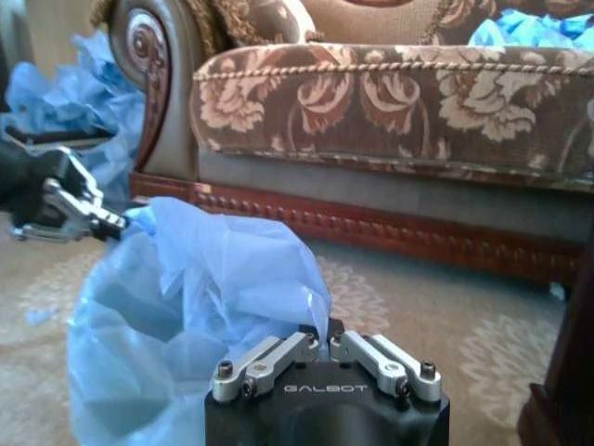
From the lens, point (451, 30) is about 45.5 inches away.
The camera depth at point (372, 93) is 27.4 inches.
The segment joining point (69, 283) and point (451, 30) has a length of 55.5 inches.
Ranking point (69, 283) and point (486, 142) by depth, the farther comes out as point (69, 283).
From the viewpoint of this photo, point (368, 94) is 27.5 inches away.
